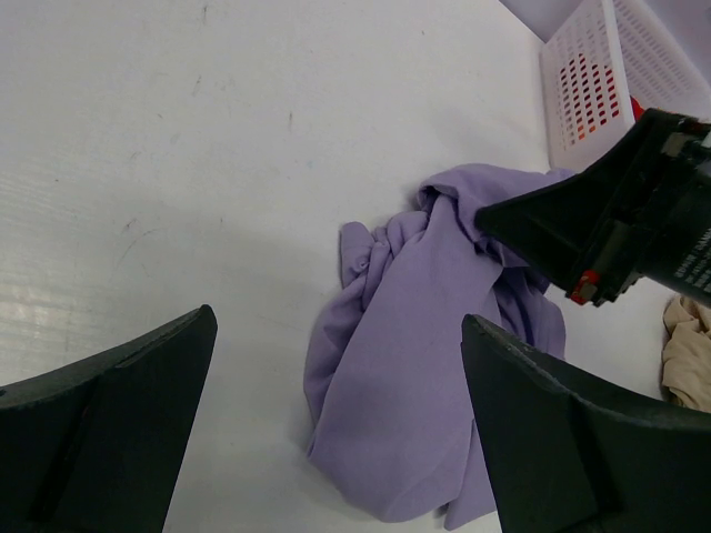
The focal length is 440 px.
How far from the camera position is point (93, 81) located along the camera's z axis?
234 mm

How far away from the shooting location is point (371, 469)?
0.227m

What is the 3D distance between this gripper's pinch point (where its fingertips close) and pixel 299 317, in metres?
0.128

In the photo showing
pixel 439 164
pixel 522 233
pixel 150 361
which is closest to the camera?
pixel 150 361

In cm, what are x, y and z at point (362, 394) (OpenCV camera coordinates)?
(0.5, 6.8, 23.4)

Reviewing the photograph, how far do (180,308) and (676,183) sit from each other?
0.814ft

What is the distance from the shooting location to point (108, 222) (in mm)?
222

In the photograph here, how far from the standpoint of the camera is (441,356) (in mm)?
253

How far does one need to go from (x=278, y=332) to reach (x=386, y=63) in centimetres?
26.2

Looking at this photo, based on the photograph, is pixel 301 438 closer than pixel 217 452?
No

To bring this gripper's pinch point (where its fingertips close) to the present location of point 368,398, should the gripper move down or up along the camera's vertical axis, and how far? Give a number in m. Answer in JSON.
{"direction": "down", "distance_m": 0.052}

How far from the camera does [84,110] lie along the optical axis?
22.9 centimetres

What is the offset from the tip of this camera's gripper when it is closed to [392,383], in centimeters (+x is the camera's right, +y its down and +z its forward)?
(2.7, 4.5, 9.1)

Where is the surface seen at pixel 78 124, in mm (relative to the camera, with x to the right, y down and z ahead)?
(-144, -76, 225)

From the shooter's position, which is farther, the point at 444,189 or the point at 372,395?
the point at 444,189

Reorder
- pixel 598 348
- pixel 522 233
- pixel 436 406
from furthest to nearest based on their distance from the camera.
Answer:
1. pixel 598 348
2. pixel 522 233
3. pixel 436 406

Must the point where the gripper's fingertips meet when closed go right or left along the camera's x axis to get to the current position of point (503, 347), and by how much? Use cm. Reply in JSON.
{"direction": "right", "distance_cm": 4.4}

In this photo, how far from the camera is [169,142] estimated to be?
251 mm

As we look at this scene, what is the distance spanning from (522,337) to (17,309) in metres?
0.328

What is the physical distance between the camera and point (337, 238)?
0.307m

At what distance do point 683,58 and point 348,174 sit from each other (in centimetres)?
58.5

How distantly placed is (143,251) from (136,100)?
8.9 centimetres

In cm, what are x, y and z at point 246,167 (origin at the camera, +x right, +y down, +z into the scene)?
(-6.9, -6.5, 27.7)

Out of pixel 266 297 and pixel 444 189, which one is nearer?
pixel 266 297

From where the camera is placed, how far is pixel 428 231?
0.279 metres

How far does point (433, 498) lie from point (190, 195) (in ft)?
0.734

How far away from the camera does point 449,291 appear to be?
265mm
